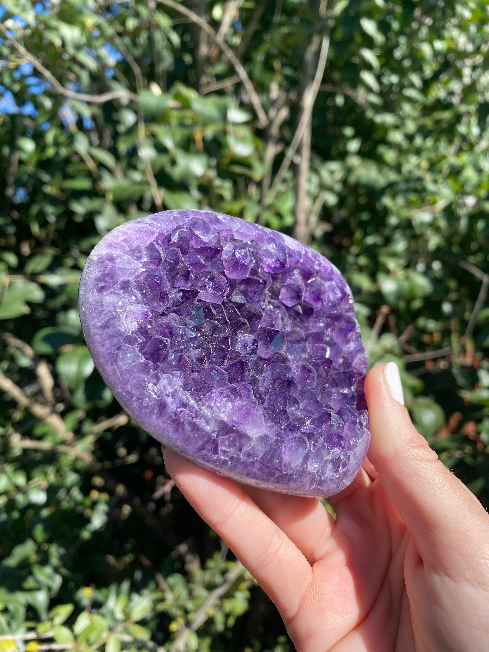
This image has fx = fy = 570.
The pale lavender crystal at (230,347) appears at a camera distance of 18.8 cm.
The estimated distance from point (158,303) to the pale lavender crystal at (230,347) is 2.8 cm.
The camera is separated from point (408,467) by 18.4 cm.
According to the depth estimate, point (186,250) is 18.4 cm from the camera.
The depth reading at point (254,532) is 19.4 cm.
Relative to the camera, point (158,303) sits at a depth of 18.1 cm.
